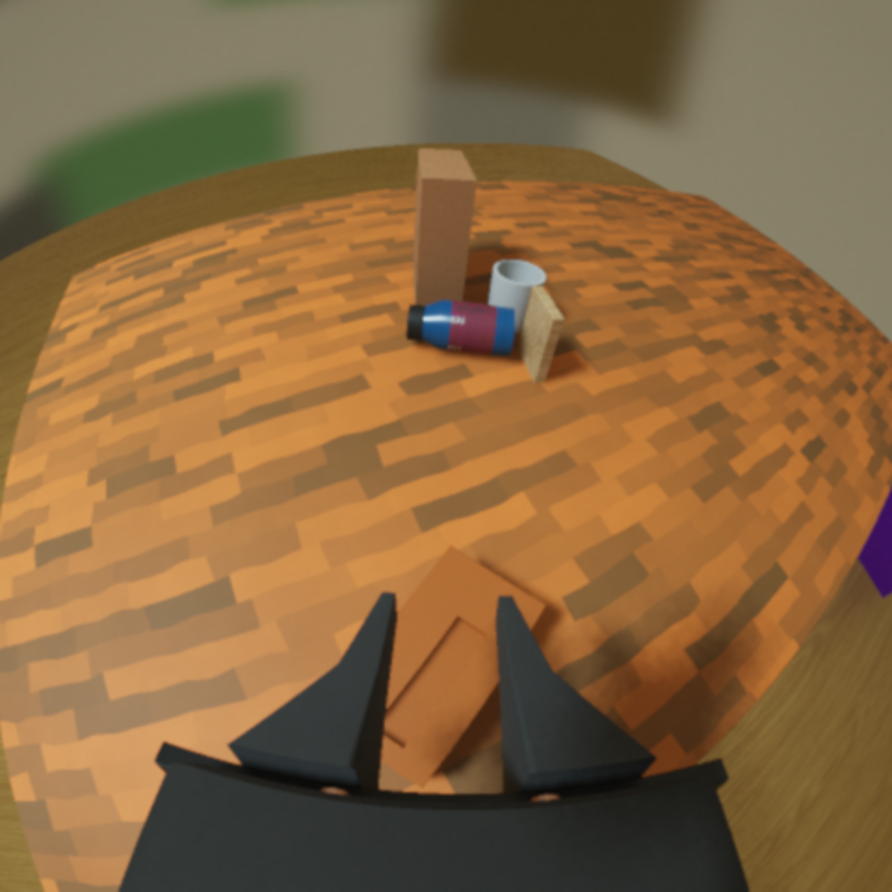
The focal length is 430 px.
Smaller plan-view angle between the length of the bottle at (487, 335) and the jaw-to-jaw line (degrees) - 2°
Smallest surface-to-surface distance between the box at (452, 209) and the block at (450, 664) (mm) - 240 millimetres
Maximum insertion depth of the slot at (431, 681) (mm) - 5 millimetres
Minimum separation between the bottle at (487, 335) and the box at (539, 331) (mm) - 10 millimetres
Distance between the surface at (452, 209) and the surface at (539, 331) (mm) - 120 millimetres
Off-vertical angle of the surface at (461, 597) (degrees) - 90°
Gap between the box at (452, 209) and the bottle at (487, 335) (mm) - 18 millimetres
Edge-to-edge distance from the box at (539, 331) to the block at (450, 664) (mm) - 174 millimetres
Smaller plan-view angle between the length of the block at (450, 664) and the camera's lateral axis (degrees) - 56°
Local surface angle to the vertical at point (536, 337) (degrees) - 0°
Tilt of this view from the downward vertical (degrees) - 38°
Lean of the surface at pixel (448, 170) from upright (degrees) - 89°
